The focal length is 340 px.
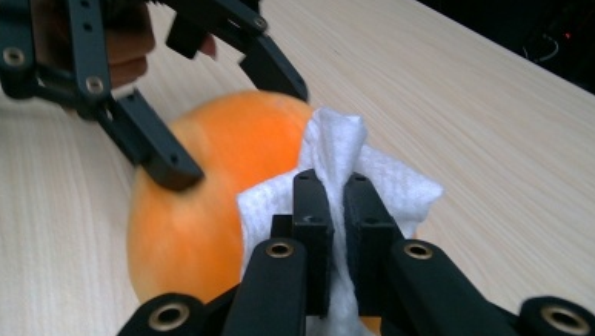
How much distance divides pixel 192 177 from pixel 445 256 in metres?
0.073

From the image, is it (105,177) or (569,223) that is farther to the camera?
(569,223)

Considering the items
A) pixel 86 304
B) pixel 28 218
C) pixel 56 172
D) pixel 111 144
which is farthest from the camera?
pixel 111 144

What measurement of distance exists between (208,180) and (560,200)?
0.962 feet

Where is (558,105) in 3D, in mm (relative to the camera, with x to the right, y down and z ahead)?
(300, -72, 383)

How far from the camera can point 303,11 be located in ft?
1.571

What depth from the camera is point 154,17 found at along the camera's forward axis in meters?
0.405

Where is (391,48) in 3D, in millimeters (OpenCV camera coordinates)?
(121, -154, 432)

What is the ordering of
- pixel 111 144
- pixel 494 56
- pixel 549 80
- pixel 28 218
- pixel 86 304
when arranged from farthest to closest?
pixel 494 56, pixel 549 80, pixel 111 144, pixel 28 218, pixel 86 304

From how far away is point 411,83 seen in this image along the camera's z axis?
37.3 centimetres

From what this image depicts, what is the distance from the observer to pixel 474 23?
147.0cm

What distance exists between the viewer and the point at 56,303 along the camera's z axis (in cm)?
16.7

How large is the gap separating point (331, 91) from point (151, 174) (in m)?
0.260

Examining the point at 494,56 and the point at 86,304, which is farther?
the point at 494,56

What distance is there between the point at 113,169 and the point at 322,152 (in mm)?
192

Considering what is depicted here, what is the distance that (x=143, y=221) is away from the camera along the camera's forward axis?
10.3cm

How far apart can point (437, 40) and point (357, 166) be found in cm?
43.6

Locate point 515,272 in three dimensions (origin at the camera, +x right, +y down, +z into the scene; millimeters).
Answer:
(142, 68, 216)

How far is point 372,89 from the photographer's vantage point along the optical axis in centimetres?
35.3

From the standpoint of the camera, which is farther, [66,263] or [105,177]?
[105,177]

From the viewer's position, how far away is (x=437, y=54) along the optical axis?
17.14 inches

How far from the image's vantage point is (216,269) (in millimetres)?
97

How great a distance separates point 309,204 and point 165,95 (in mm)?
262
